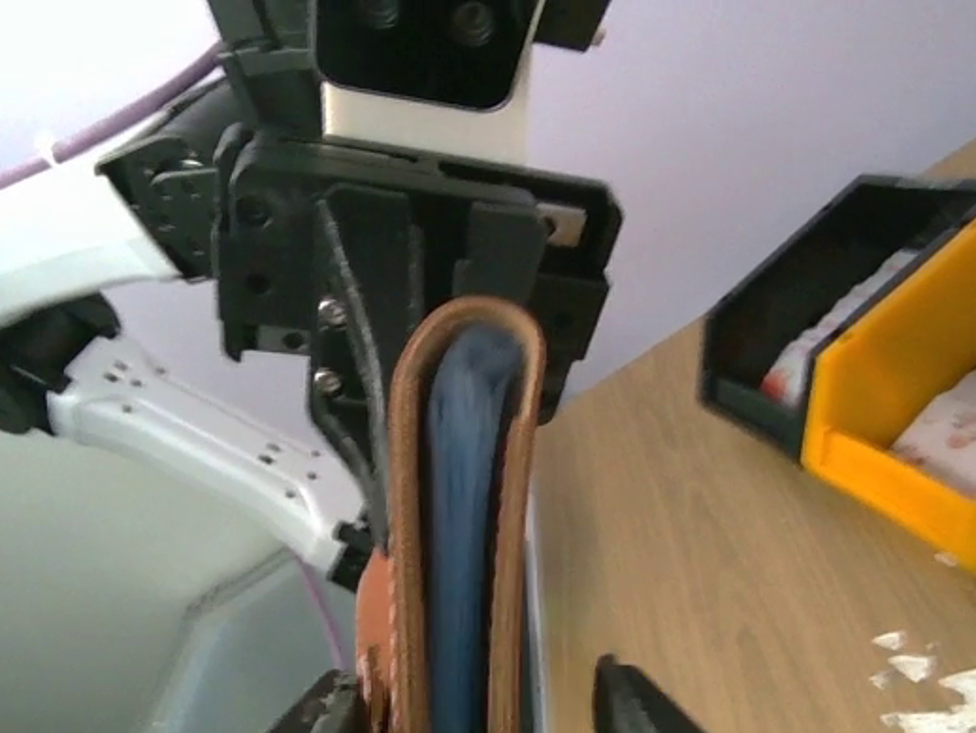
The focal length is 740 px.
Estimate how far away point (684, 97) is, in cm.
61.3
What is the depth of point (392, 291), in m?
0.152
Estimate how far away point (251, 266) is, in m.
0.184
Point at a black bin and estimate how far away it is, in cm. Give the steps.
Location: (880, 215)
Edges: (729, 417), (912, 179)
Size in the image = sqrt((912 - 729)^2 + (417 - 179)^2) = 300 px
Actual size: about 18.2 cm
Depth = focal length * actual size / size in the image = 740 * 18.2 / 300 = 44.9 cm
